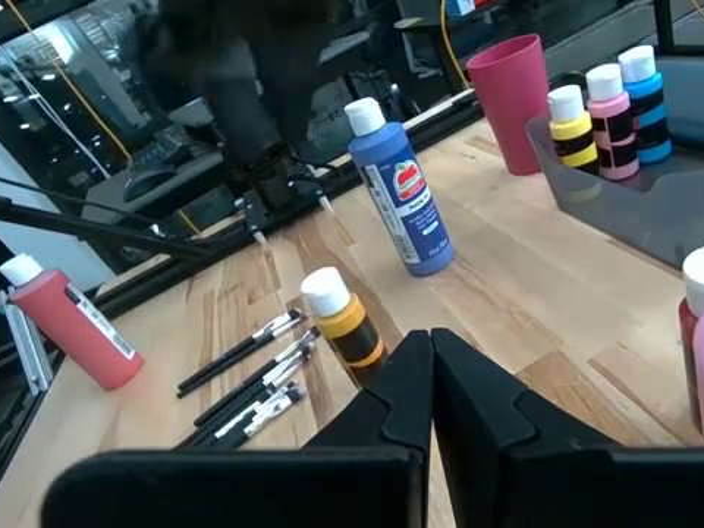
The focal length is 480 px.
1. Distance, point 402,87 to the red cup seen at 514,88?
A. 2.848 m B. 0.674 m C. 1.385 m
A.
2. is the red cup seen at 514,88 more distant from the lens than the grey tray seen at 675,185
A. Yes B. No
A.
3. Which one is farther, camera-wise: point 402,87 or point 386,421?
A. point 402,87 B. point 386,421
A.
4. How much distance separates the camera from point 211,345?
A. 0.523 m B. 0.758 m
A.
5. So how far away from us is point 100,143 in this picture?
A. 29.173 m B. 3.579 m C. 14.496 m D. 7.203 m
B.
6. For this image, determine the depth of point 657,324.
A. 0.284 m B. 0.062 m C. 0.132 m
A.
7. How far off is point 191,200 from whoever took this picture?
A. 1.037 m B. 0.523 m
A.
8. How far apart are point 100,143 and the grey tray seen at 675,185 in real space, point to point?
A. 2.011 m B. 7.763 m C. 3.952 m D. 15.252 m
C.
